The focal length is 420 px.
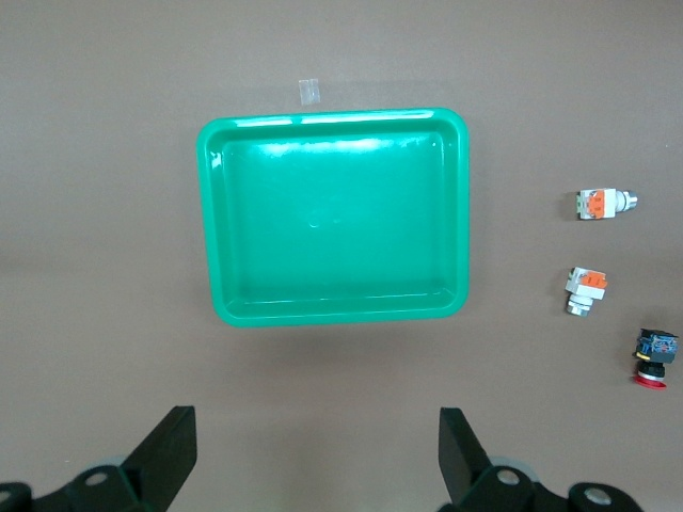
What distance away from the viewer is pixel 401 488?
61.7 cm

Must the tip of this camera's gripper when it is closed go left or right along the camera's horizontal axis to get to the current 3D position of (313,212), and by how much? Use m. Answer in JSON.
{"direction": "left", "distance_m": 0.031}

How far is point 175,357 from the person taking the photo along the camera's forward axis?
22.67 inches

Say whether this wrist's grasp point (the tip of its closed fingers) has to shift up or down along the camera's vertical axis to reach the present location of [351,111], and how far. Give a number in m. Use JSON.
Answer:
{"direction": "up", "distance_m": 0.241}

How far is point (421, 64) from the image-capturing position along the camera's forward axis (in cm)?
51.2

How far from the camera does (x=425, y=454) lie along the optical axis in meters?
0.61

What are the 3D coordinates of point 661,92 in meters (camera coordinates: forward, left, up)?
(0.521, -0.402, 0.214)

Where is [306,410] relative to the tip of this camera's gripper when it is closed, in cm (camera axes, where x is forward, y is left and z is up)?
(42.8, 4.4, -15.2)

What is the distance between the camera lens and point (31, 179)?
20.89 inches

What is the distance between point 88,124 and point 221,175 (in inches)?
7.09

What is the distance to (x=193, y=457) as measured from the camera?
5.82 inches

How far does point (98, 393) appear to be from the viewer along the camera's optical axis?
0.58 metres

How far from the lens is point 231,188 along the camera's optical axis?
534mm

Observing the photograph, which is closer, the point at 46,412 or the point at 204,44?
the point at 204,44

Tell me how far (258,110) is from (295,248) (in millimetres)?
180

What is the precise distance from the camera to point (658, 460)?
615mm

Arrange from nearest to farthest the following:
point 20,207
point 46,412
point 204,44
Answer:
point 204,44
point 20,207
point 46,412

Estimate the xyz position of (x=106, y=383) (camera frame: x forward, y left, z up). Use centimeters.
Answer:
(58.1, 33.8, -17.4)

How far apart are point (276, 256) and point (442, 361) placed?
0.894ft

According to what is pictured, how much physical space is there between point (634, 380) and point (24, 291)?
864 mm

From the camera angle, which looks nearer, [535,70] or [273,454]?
[535,70]

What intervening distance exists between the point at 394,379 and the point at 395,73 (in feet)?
1.34

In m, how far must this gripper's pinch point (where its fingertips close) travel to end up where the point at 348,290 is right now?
0.40

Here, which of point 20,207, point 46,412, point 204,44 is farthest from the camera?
point 46,412

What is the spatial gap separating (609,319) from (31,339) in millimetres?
806

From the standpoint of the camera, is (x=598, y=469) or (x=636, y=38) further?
(x=598, y=469)

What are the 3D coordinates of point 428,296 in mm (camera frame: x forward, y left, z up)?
(558, -113, -48)
